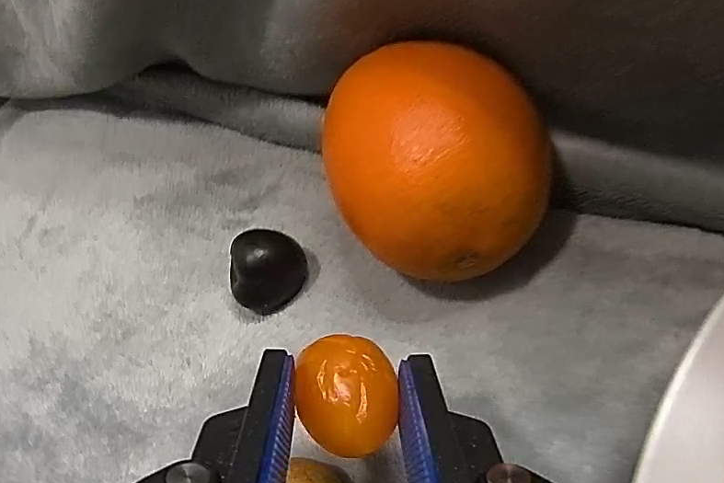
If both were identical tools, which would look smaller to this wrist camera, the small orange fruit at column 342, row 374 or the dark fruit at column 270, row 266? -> the dark fruit
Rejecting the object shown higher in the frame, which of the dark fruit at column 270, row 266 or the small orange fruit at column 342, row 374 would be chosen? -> the small orange fruit
